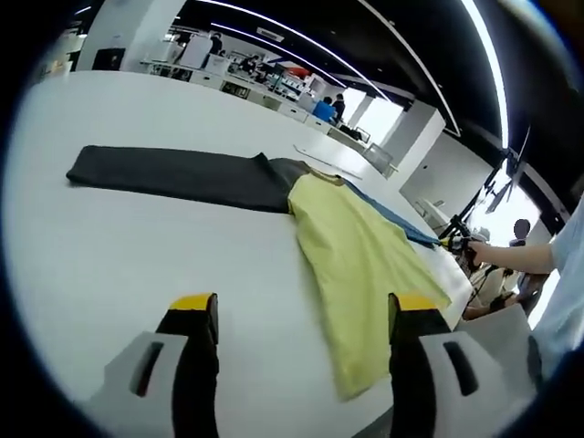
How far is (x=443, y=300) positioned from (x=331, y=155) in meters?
0.634

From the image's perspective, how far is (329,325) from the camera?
157 mm

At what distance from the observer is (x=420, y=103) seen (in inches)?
135.81

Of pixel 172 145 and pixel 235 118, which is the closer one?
pixel 172 145

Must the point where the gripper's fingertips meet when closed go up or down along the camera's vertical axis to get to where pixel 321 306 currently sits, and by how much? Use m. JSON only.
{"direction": "down", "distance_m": 0.041}

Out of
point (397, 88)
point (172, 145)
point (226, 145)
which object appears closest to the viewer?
point (172, 145)

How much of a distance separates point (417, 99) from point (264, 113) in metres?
4.840

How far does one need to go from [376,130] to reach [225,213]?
5995 millimetres

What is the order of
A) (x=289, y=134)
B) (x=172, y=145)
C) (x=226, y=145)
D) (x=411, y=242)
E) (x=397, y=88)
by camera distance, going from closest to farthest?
(x=172, y=145) < (x=226, y=145) < (x=411, y=242) < (x=289, y=134) < (x=397, y=88)

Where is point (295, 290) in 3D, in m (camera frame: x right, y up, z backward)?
(-0.006, -0.074, -0.174)

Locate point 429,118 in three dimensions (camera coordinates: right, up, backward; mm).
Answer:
(2921, 2183, -3261)

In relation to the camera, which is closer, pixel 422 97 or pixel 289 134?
pixel 289 134

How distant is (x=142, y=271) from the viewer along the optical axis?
0.343ft

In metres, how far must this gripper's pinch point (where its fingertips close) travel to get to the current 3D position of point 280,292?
0.048

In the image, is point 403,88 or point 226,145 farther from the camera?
point 403,88

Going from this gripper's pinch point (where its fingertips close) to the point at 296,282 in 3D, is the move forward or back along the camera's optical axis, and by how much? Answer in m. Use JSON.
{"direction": "forward", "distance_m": 0.059}

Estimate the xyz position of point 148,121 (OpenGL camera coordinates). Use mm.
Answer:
(-303, 182, -256)

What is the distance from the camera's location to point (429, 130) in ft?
11.314

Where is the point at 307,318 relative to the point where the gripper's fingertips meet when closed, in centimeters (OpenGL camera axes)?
(0.9, -4.4, -3.2)

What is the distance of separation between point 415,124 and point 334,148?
4.047 metres

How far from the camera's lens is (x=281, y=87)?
4.855 metres

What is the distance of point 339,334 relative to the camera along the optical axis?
152mm

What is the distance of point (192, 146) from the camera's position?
0.897 ft

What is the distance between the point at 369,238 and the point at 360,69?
5709 mm

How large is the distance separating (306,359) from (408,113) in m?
5.153

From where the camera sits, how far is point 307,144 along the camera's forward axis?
0.668 metres

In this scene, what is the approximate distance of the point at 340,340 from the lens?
5.78 inches
